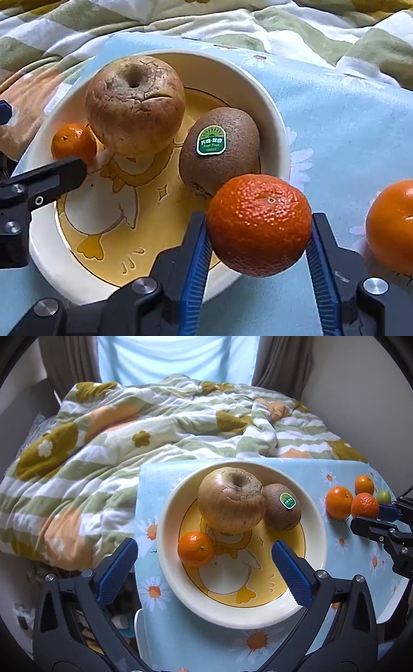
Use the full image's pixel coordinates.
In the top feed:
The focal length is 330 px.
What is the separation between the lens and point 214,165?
196 mm

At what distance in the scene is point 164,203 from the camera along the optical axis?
0.230 meters

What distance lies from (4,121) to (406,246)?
28.5 centimetres

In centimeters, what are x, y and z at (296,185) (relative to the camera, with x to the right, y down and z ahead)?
(6.1, 1.2, 22.2)

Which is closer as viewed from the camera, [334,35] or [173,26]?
[334,35]

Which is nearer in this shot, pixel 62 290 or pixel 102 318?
pixel 102 318

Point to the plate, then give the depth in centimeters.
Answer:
[42,260], 19.9 centimeters

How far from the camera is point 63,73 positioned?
613 millimetres

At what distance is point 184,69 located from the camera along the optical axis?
256 millimetres

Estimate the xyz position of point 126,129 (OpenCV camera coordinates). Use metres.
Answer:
(-0.049, -0.023, 0.200)

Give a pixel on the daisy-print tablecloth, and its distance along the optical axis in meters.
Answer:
(363,117), 0.233 meters

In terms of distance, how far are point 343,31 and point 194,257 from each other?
0.549m

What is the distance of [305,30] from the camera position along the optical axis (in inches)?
20.00

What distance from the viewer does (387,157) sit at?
214mm

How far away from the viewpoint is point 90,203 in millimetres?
242

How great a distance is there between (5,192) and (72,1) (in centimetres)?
66.7

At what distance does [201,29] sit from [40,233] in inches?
19.27

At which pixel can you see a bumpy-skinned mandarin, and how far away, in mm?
(258, 223), 98 mm

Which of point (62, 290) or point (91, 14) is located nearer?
point (62, 290)

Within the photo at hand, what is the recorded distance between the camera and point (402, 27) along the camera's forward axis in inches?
15.40
